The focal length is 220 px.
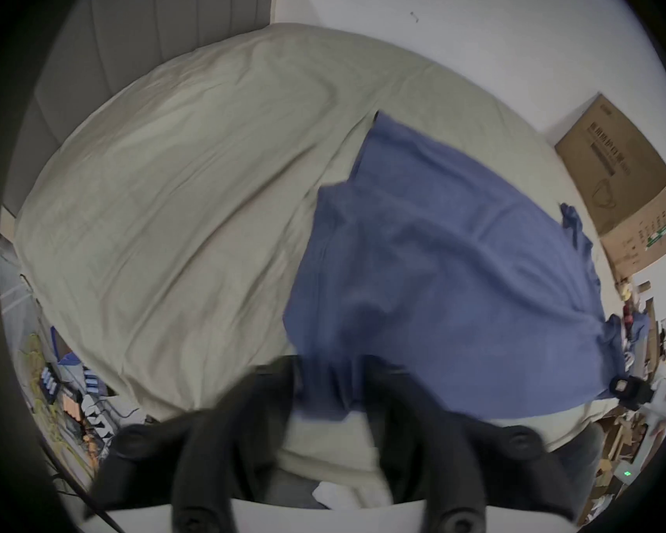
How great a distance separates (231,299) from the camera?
0.144 meters

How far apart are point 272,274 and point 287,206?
0.058 m

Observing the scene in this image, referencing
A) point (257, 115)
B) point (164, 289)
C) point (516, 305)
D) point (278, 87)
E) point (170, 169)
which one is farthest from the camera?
point (278, 87)

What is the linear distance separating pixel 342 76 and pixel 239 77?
17.7cm

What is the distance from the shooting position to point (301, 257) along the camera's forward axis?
6.52 inches

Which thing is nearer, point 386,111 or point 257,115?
point 257,115

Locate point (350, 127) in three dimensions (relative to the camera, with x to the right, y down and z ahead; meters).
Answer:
(0.021, -0.167, 0.230)

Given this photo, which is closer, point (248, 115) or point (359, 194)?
point (359, 194)

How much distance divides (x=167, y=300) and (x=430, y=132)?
14.58 inches

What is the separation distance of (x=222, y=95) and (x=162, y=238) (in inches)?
9.13

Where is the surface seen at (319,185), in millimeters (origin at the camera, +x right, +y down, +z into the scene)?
(-12, -72, 188)

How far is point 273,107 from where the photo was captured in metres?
0.224

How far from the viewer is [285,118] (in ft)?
0.713

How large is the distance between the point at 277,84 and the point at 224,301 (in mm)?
315

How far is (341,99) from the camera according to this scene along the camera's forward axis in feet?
0.840

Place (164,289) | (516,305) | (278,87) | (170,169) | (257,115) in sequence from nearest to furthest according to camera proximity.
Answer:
(164,289)
(170,169)
(516,305)
(257,115)
(278,87)

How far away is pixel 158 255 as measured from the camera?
0.139 meters

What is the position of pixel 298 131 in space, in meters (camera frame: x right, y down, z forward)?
(-0.038, -0.148, 0.211)

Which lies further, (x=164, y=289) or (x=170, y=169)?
(x=170, y=169)

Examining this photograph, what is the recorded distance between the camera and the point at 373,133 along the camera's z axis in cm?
22.8

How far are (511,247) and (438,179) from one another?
128mm

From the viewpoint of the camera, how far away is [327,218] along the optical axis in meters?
0.177

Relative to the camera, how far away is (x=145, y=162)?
0.541 feet
